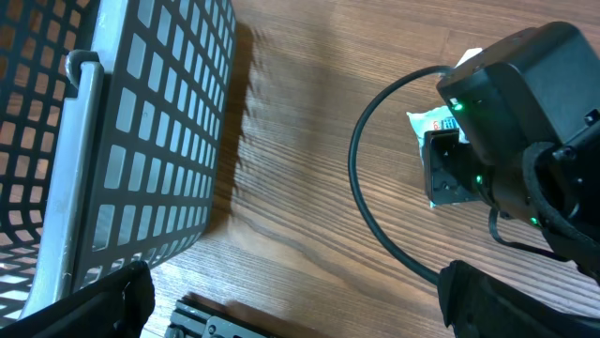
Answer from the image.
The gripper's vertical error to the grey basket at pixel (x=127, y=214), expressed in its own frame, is 4.5 cm down.
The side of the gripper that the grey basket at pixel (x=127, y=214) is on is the left.
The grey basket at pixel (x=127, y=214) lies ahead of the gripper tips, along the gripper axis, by 9.9 cm.
